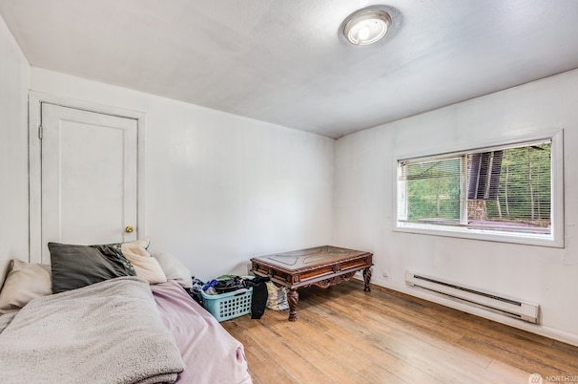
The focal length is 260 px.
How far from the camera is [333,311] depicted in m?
2.66

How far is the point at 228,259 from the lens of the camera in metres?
3.06

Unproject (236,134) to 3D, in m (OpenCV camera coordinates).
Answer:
(-0.65, -0.71, 3.16)

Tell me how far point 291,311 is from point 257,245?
1.06 m

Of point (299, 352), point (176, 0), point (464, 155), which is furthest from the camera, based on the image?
point (464, 155)

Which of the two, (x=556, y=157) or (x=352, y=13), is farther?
(x=556, y=157)

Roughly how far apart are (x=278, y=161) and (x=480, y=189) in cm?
239

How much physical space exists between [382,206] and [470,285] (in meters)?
1.30

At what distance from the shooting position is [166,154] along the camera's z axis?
2664 mm

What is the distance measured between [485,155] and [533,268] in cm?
115

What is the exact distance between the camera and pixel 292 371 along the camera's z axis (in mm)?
1744

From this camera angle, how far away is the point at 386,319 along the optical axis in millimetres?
2485

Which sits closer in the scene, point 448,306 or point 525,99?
point 525,99

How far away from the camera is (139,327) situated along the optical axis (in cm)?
108

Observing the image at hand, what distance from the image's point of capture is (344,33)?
1.61 m

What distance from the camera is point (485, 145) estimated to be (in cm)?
255

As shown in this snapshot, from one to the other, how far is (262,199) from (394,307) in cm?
200

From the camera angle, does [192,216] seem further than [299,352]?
Yes

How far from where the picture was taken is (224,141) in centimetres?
307

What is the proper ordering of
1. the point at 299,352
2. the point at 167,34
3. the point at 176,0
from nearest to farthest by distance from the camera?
the point at 176,0 → the point at 167,34 → the point at 299,352

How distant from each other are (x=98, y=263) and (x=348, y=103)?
8.64 feet

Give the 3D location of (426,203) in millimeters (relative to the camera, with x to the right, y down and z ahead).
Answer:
(1713, 150, 3137)

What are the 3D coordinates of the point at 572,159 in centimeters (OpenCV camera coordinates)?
(233, -27, 206)
